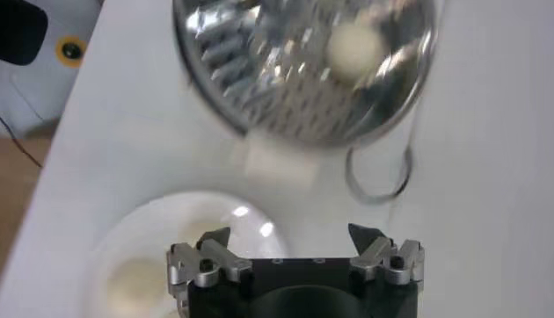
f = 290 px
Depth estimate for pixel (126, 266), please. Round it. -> 17 inches
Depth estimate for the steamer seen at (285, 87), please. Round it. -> 14 inches
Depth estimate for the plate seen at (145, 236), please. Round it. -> 17 inches
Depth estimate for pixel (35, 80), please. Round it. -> 32 inches
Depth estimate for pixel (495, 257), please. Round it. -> 27 inches
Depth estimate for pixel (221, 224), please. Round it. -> 18 inches
